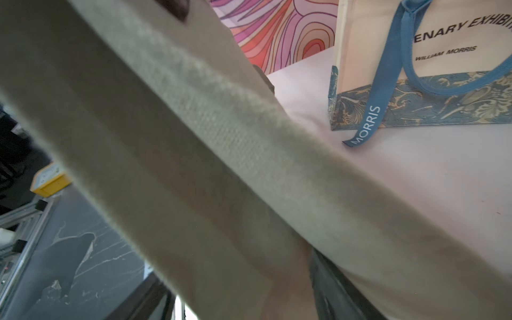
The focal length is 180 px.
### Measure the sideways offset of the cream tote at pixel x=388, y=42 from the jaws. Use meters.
right by 0.233 meters

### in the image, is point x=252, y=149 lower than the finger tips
no

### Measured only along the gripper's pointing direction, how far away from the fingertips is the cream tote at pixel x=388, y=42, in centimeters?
~28.9 centimeters

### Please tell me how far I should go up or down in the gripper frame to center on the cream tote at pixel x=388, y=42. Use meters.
up by 0.119 meters

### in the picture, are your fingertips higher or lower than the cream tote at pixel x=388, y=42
lower

